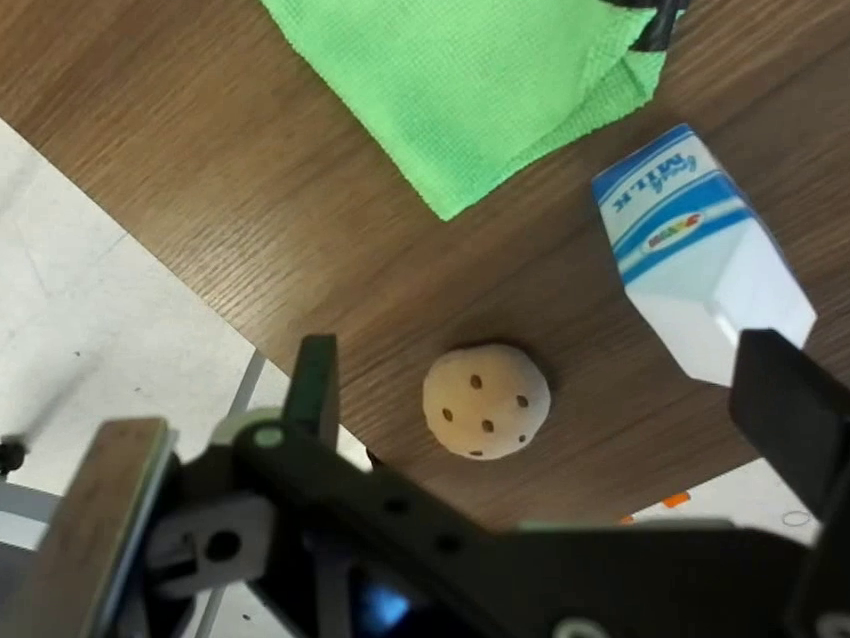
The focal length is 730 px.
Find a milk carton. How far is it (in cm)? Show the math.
Position in the image: (702, 255)
Edge pixels: (632, 303), (762, 222)
Apparent span = sqrt((762 - 632)^2 + (303 - 222)^2) = 153 px
True span ≈ 3.9 cm
Distance = focal length * true span / apparent span = 730 * 3.9 / 153 = 18.6 cm
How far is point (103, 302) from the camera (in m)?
1.20
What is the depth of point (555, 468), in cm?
35.0
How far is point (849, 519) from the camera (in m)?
0.09
